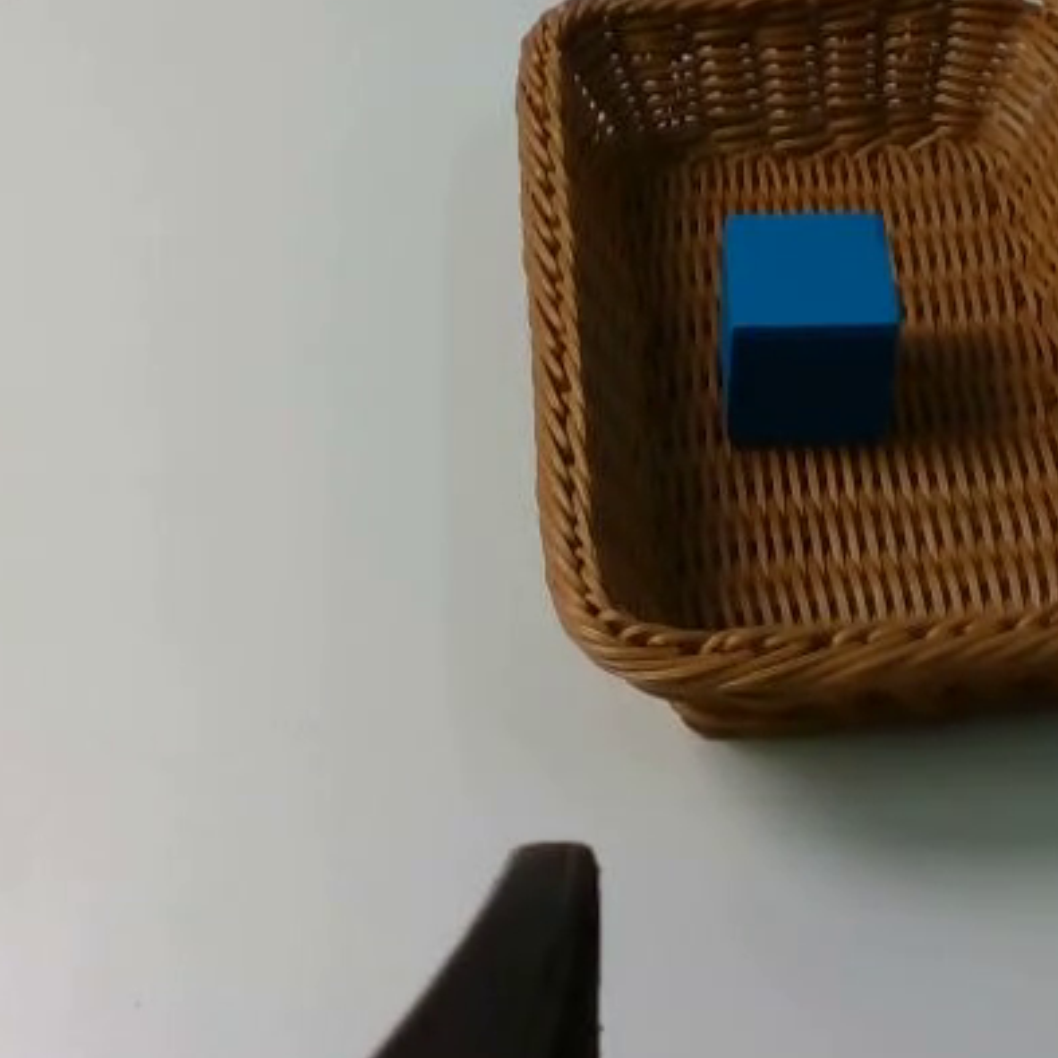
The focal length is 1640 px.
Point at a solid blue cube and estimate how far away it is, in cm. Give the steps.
Location: (809, 277)
Endpoints: (812, 216), (812, 444)
Apparent size = 444 - 216 = 228 px
True size: about 7.0 cm
Depth = focal length * true size / apparent size = 1640 * 7.0 / 228 = 50.4 cm
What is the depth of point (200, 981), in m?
0.42
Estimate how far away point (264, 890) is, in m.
0.43
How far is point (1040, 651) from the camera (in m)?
0.40
